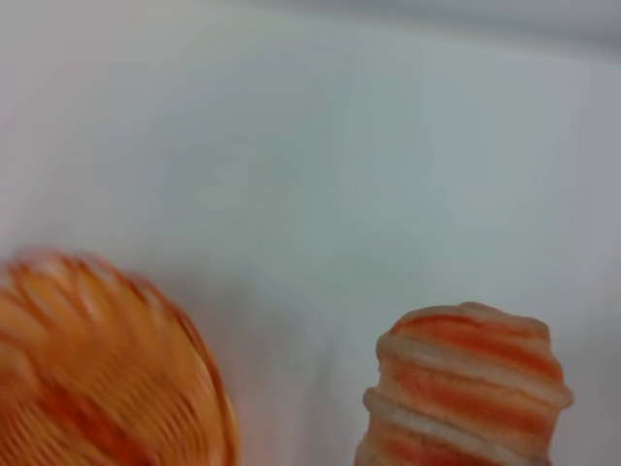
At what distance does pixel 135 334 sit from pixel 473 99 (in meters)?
0.219

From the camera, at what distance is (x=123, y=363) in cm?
29.3

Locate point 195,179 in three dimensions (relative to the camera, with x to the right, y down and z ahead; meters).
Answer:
(-0.072, -0.033, 0.351)

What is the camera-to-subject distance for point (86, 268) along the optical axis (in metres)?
0.304

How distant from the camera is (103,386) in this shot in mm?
290

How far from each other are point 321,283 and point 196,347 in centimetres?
6.9

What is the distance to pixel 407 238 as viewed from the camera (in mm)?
300

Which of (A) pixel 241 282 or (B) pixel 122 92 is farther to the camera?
(B) pixel 122 92

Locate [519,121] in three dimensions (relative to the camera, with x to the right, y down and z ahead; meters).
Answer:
(0.107, -0.060, 0.313)

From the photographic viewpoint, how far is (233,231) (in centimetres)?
32.9

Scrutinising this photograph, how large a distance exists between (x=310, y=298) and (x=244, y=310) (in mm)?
37

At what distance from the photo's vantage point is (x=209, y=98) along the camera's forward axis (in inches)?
14.71

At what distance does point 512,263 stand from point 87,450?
21.8 centimetres

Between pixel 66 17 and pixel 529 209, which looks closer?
pixel 529 209

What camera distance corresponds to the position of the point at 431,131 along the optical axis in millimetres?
324

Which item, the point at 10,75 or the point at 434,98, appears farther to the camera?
the point at 10,75

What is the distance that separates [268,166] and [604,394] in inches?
8.08

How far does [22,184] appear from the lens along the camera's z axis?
15.02 inches

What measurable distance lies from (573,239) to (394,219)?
85 millimetres

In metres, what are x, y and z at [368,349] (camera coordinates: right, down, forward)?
(0.024, 0.055, 0.281)

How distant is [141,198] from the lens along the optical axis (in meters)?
0.354
